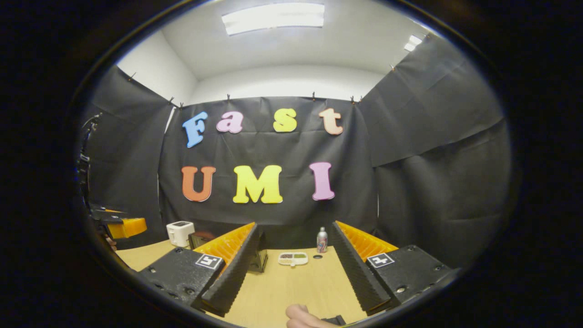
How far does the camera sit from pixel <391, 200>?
82.8 cm.
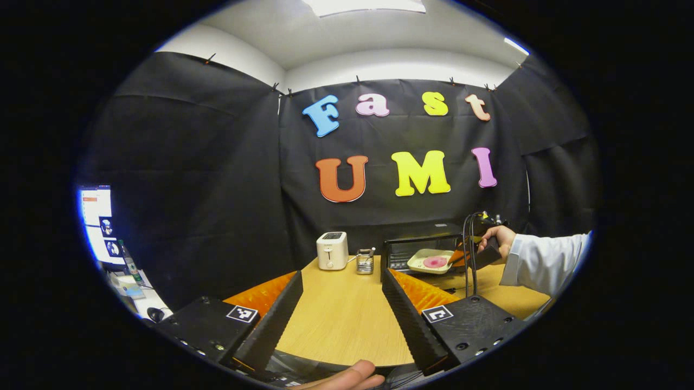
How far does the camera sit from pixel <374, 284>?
56.0 cm.
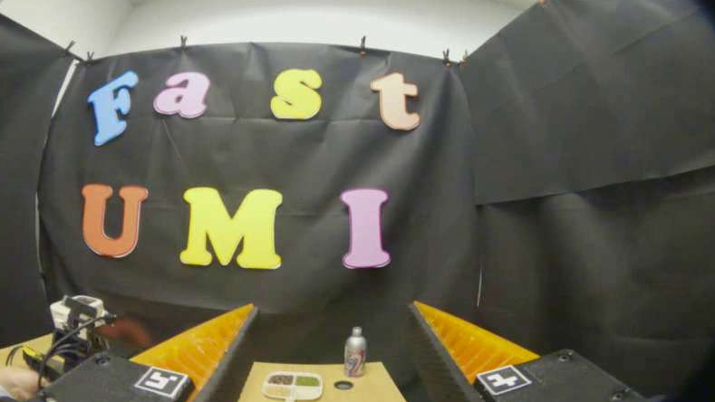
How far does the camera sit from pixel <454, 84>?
111.3 cm.
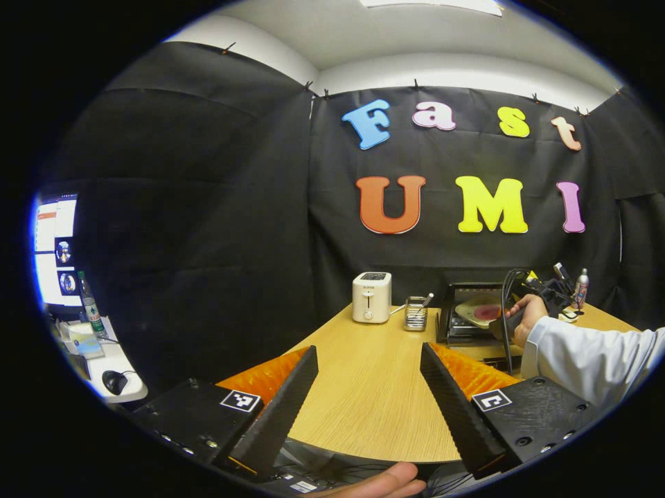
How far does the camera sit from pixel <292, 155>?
94.3 cm.
